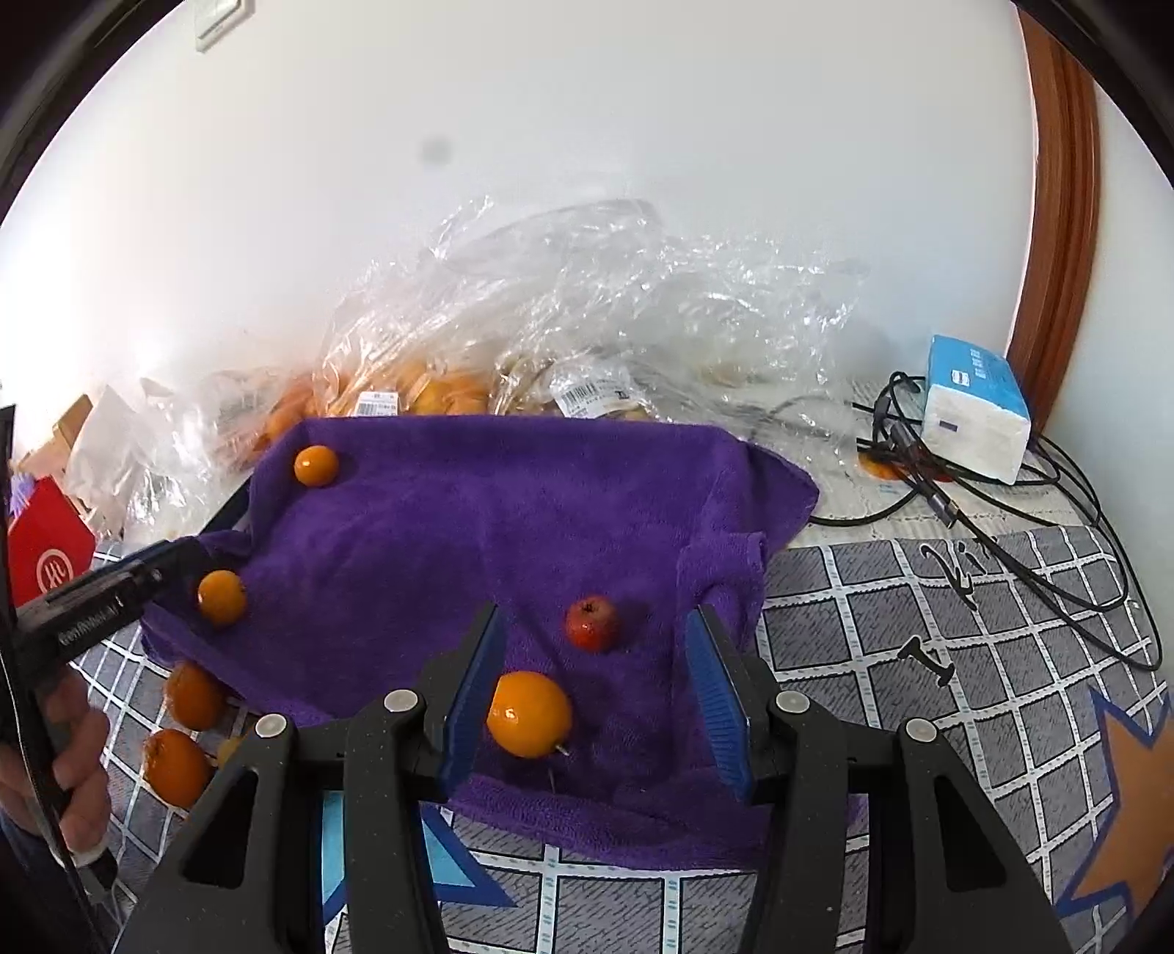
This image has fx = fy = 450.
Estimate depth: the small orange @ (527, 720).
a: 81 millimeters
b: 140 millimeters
b
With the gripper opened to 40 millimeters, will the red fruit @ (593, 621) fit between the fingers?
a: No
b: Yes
b
